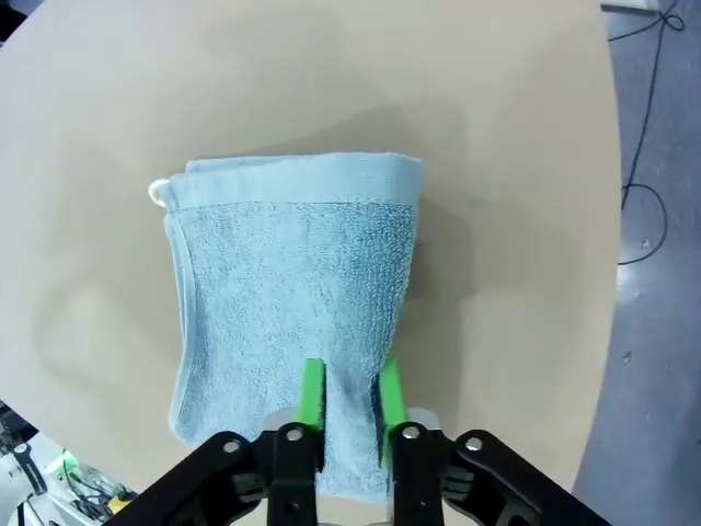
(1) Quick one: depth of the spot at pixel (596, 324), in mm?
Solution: 177
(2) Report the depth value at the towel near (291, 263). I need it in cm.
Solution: 19.7
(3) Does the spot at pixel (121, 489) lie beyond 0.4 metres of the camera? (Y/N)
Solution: Y
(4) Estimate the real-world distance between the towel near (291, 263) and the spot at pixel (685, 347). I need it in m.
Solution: 1.270
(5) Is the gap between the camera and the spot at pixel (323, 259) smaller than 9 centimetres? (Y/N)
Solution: N
